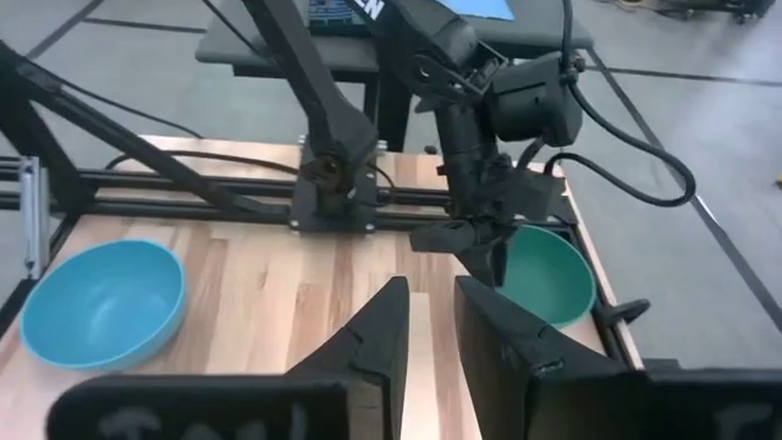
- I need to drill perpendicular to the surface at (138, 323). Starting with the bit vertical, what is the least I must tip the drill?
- 8 degrees.
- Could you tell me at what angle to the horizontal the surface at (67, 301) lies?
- 61 degrees.
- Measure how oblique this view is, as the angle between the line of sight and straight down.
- 40 degrees.
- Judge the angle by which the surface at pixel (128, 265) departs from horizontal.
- 56 degrees.
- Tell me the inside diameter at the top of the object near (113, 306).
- 13.9cm.
